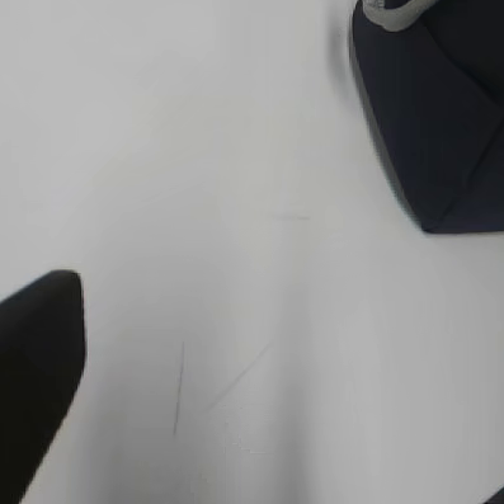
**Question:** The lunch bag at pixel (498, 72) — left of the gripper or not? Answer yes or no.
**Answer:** No

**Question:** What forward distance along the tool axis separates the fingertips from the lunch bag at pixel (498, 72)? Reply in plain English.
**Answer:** In the gripper's forward direction, the gap from the tips to the lunch bag at pixel (498, 72) measures 9.1 inches.

